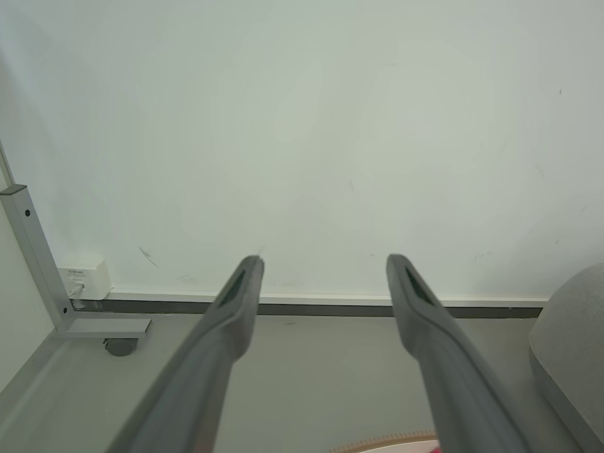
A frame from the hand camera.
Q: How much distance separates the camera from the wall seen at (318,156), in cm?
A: Measured from the camera, the wall seen at (318,156) is 63.9 cm away.
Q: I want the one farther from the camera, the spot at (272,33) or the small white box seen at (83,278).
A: Comparing the spot at (272,33) with the small white box seen at (83,278), the object at greater depth is the small white box seen at (83,278).
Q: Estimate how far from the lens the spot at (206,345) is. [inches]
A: The camera is separated from the spot at (206,345) by 2.9 in.
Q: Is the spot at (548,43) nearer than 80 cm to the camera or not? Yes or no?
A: yes
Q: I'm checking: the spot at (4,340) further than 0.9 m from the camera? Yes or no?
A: no
